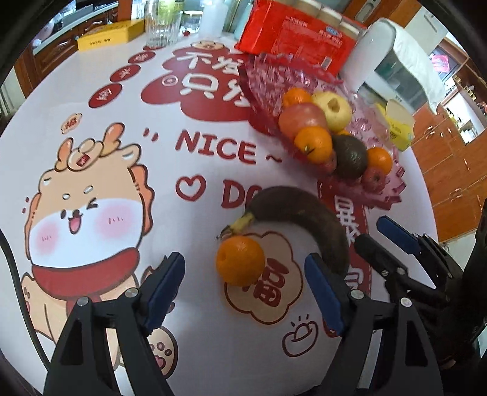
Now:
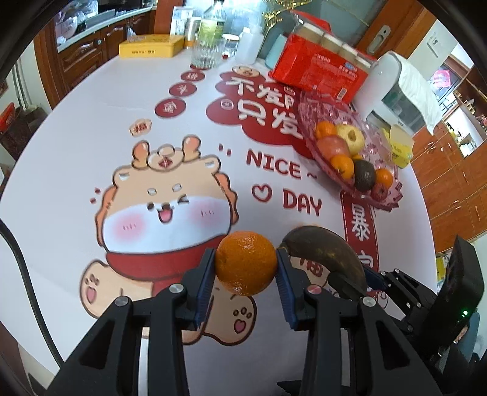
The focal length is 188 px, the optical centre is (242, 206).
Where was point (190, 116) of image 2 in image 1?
[122, 100]
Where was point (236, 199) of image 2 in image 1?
[152, 199]
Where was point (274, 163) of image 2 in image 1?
[216, 145]
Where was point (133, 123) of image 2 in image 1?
[65, 120]
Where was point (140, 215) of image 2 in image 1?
[55, 224]
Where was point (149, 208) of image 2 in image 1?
[62, 216]
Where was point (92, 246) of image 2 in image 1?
[23, 258]
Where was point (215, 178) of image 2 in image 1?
[130, 173]
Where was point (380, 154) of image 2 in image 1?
[374, 131]
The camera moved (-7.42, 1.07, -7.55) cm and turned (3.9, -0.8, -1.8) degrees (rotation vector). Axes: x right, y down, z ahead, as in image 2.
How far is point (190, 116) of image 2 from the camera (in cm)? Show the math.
In image 1: (122, 100)
Lens distortion: too large to triangulate
Estimated depth ≈ 27.9 cm
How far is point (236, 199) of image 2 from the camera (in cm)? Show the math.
In image 1: (152, 199)
Lens distortion: too large to triangulate
Estimated depth ≈ 23.9 cm
